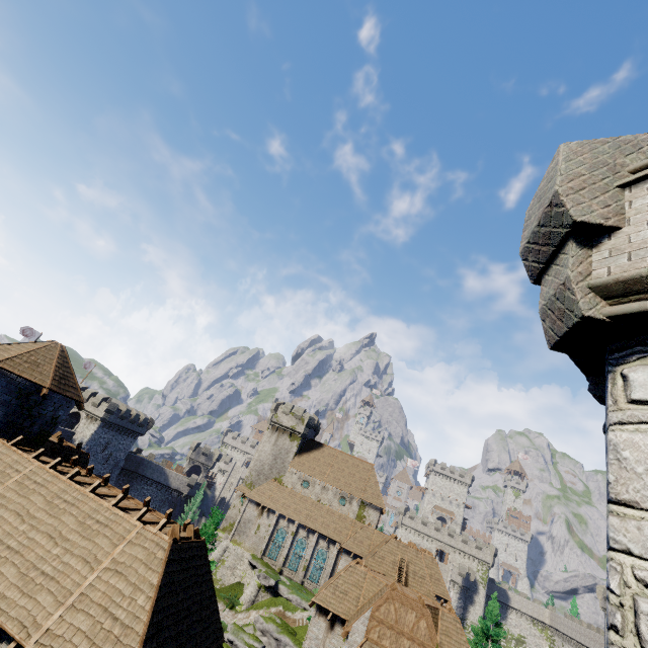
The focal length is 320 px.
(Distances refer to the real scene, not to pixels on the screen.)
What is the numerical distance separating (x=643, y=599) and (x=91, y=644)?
13592mm

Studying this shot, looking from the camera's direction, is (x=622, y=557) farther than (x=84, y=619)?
No

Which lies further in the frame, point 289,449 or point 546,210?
point 289,449

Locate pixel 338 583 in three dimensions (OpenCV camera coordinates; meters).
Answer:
(1.20, 21.29, 26.56)

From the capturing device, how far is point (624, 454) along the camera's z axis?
10.8ft

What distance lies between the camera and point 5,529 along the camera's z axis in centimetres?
1180

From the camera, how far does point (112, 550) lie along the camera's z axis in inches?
456

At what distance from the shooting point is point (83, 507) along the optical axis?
12.7m

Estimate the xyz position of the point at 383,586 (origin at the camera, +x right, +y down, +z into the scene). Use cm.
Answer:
(469, 2081, 2566)

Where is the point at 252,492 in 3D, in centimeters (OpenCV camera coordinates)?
(-1032, 2437, 4684)

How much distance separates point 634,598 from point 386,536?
146 ft

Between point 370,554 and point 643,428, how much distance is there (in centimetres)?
4093

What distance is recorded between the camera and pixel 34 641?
9.34m

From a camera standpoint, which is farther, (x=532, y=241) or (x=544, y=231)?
(x=532, y=241)

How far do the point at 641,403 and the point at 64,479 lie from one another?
1846 centimetres

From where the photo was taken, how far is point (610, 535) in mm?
3096

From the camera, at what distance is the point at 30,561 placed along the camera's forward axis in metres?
11.0

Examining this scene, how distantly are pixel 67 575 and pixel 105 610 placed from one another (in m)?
1.93

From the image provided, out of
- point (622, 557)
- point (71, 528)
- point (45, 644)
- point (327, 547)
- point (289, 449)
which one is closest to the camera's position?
point (622, 557)

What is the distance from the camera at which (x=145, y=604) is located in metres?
10.4

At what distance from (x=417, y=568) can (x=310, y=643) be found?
12.3 meters

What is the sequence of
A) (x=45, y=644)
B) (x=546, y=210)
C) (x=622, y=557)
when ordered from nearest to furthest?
(x=622, y=557), (x=546, y=210), (x=45, y=644)

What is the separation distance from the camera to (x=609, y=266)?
13.0ft
